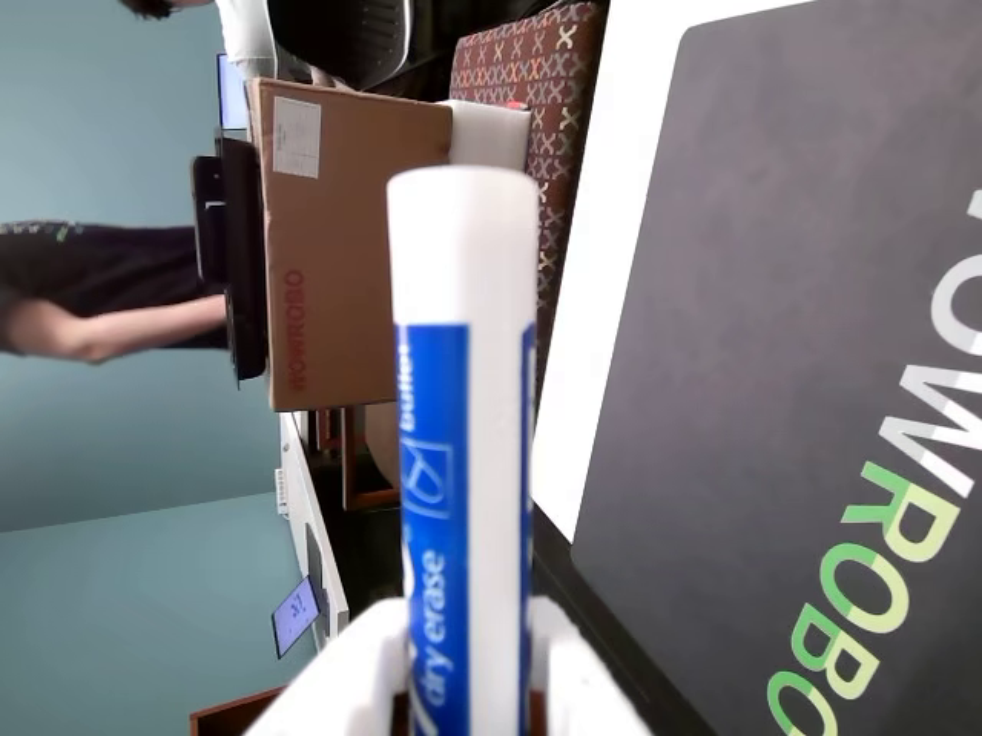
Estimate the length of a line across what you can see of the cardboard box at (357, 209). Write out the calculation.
Real size ≈ 42.5 cm
Opposite edges: (349, 92), (371, 403)
Size in pixels = √((371 − 349)² + (403 − 92)²) = 312 px
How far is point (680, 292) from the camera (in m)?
0.332
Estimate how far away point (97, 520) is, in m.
3.044
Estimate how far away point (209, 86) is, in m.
2.418
